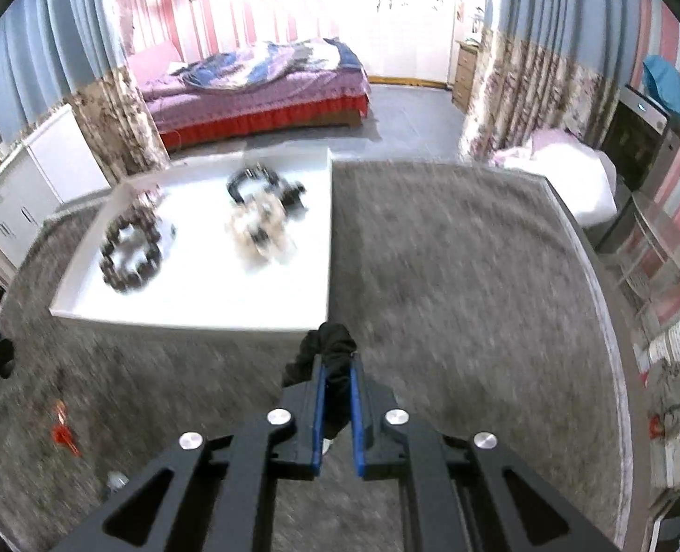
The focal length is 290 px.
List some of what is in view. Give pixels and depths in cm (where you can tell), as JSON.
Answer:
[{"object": "black scrunchie", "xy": [331, 349], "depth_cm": 12.0}, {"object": "pale pendant", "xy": [116, 480]}]

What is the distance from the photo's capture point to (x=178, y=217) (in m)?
0.326

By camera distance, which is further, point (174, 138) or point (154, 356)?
point (174, 138)

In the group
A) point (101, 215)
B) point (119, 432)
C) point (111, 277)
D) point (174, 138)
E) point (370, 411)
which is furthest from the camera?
point (174, 138)

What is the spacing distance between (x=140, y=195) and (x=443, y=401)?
0.488 meters

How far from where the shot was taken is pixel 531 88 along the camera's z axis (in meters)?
1.010

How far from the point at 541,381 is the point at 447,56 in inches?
145.93

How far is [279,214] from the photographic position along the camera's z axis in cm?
27.5

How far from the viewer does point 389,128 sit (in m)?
2.043

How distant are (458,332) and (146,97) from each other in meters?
2.876

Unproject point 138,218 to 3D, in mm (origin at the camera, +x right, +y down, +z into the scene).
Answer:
(-239, -71, 277)

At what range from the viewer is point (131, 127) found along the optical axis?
42.28 inches

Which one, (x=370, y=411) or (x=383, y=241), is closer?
(x=370, y=411)

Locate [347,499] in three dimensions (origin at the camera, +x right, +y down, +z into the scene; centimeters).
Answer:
(0.6, 15.5, 15.6)

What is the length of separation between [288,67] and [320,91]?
0.309 meters

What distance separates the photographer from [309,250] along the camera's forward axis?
0.285 m

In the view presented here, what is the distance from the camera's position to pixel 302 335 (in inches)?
8.26

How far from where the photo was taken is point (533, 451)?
0.534ft
